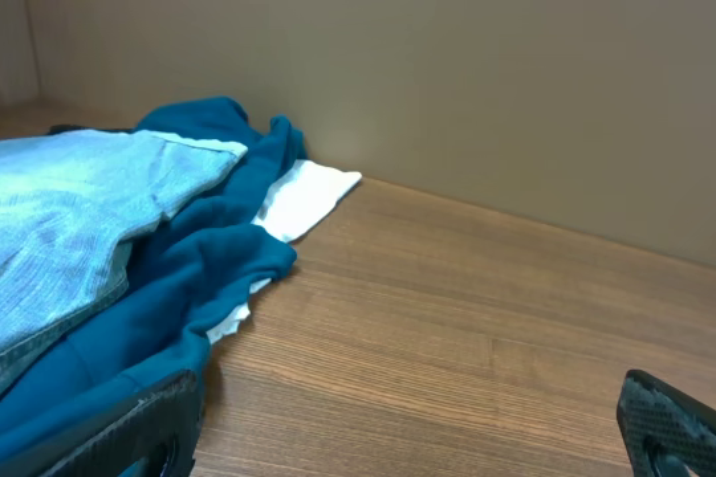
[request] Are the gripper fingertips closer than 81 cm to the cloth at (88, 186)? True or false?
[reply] True.
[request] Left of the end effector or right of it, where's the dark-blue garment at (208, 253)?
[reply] Left.
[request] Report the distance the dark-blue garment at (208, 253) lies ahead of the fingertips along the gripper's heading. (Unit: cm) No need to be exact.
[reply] 22 cm.
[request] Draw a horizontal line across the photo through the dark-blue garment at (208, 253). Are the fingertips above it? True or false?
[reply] False.
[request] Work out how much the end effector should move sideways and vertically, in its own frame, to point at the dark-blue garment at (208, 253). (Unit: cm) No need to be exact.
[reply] Left: 16 cm, down: 8 cm.
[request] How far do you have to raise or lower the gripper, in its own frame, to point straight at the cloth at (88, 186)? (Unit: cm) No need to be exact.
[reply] Down: 4 cm.
